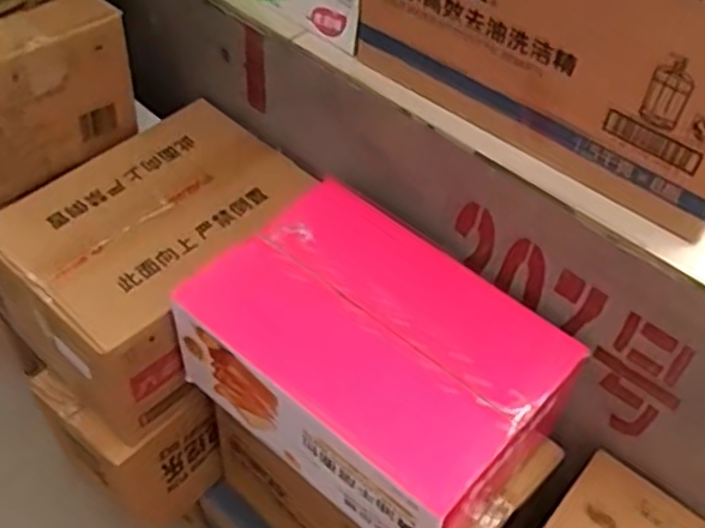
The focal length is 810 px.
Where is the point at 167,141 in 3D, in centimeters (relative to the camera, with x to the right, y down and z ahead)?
(-25.2, -16.7, 109.8)

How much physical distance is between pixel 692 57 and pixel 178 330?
0.605m

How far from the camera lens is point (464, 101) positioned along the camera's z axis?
892 millimetres

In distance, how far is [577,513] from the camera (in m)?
0.905

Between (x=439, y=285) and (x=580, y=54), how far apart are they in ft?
0.979

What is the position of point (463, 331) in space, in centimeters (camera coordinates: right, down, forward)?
(12.0, 7.3, 87.6)

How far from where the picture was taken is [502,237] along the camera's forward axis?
0.900 meters

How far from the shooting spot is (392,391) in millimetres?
825

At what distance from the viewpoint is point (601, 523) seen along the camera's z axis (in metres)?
0.891

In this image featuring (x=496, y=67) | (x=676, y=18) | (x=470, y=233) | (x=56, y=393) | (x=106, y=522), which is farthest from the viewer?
(x=106, y=522)

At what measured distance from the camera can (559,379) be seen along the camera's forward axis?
83.7 cm

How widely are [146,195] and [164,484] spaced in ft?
1.380

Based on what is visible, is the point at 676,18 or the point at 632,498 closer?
the point at 676,18

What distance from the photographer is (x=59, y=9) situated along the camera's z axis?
40.51 inches

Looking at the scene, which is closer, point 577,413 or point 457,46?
point 457,46

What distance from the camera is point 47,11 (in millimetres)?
1019

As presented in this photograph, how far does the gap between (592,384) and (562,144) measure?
0.291 meters

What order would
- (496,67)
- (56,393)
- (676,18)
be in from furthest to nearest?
(56,393) > (496,67) > (676,18)

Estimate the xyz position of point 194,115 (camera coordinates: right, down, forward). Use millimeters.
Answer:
(-220, -206, 1127)

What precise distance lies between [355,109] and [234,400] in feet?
1.214

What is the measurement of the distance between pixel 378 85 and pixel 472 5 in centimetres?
19.8

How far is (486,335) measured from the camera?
0.872 m

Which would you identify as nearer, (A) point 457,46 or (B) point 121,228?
(A) point 457,46
